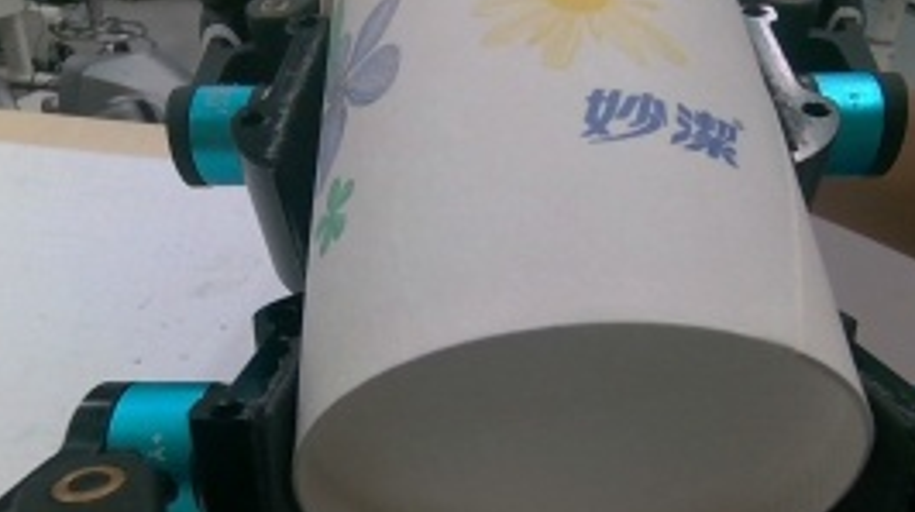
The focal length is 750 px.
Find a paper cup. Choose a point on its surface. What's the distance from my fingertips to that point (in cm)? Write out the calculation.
Where the fingertips would meet: pixel (546, 378), depth ≈ 11.2 cm
Paper cup: pixel (586, 427), depth ≈ 7.0 cm
Forward = object depth - fingertip depth = 7.0 - 11.2 = -4.2 cm
Right of the fingertips ≈ 0.0 cm
Down from the fingertips ≈ 0.2 cm
Total distance = √(forward² + right² + down²) = √((-4.2)² + 0.0² + 0.2²) = 4.2 cm
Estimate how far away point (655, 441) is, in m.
0.073
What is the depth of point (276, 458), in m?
0.077
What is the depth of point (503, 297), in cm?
6.0
